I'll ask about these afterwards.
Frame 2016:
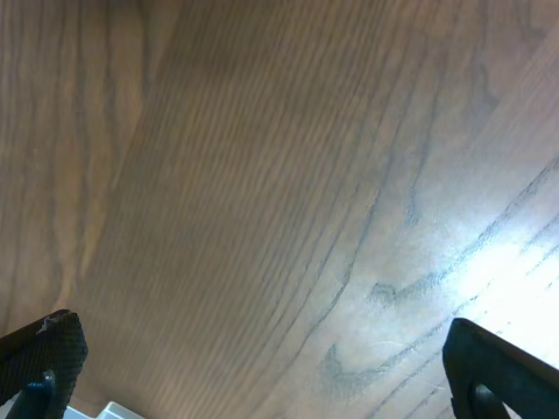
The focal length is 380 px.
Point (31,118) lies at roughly 243 mm from the camera.
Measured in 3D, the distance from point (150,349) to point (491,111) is 277 mm.
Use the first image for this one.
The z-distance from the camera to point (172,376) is 290 mm.
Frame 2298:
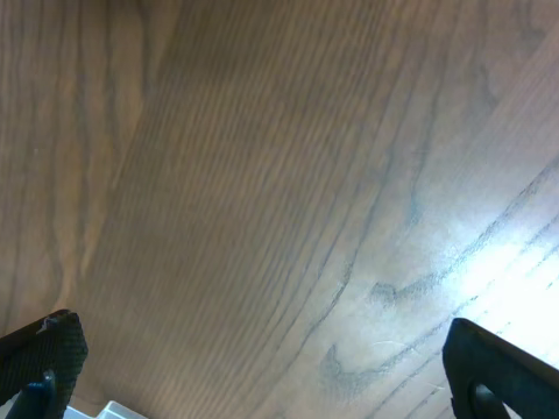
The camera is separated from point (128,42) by 220 mm.
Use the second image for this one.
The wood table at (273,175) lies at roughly 232 mm from the camera.
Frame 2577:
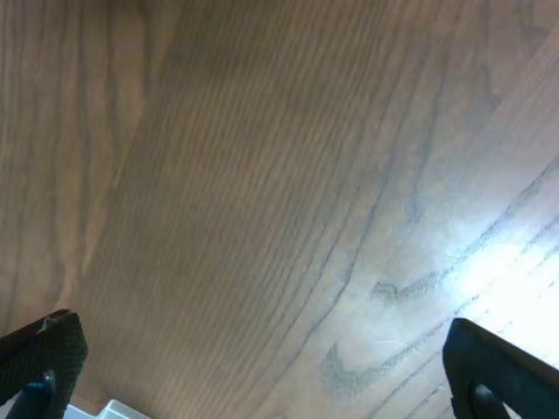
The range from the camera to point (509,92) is 204 mm.
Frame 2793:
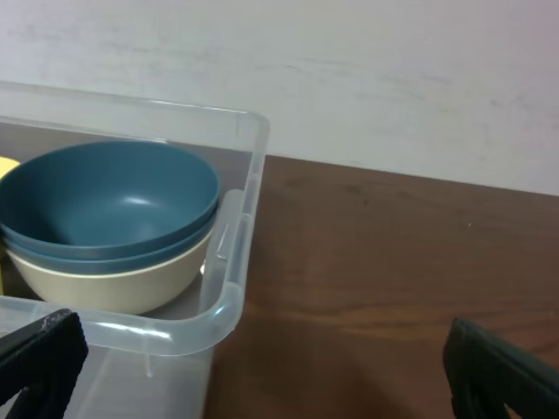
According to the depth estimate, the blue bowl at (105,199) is 347 mm from the camera.
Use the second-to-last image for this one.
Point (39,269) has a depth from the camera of 280 mm.
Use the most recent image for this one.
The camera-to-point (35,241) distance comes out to 216 mm.
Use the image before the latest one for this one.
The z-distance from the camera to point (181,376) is 289 mm.
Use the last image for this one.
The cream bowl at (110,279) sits 231 mm from the camera.
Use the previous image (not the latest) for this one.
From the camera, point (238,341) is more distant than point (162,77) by 48 mm.
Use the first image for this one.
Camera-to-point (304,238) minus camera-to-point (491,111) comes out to 34 mm.
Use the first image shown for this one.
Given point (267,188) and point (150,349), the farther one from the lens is point (150,349).
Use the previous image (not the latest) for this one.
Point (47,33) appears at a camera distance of 225 mm.
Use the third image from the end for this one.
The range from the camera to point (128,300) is 275 mm.
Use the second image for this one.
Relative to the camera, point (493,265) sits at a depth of 231 mm.
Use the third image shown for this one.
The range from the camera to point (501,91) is 204 mm.
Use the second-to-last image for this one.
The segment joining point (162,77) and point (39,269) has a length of 180 mm.
